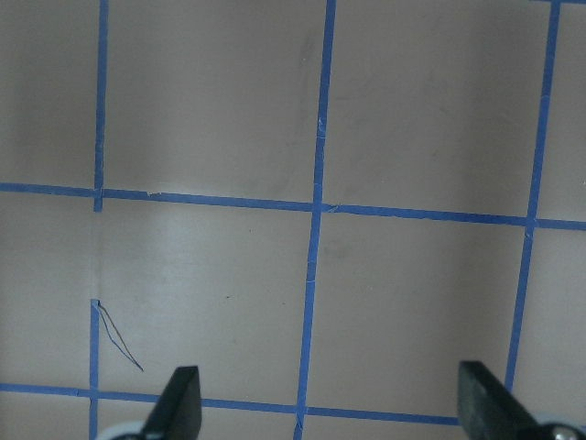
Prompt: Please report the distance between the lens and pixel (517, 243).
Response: 18.8 in

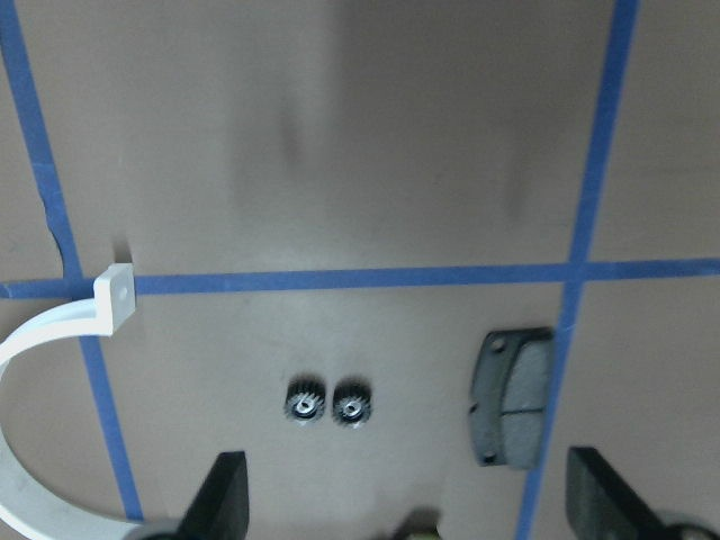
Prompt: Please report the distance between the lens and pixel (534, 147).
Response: 9.0 in

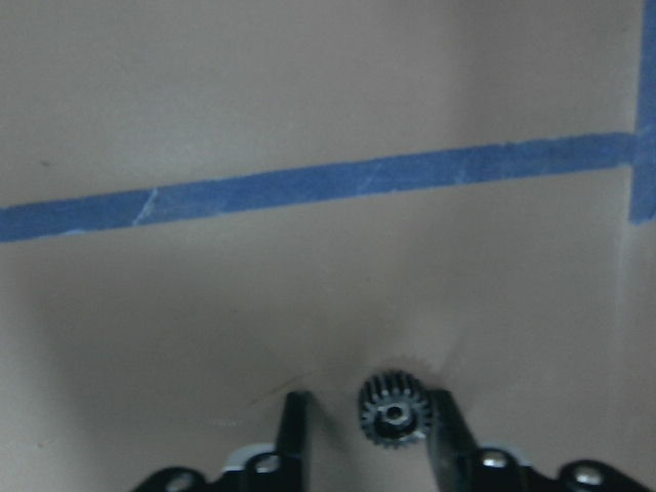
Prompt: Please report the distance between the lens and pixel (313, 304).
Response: 5.6 in

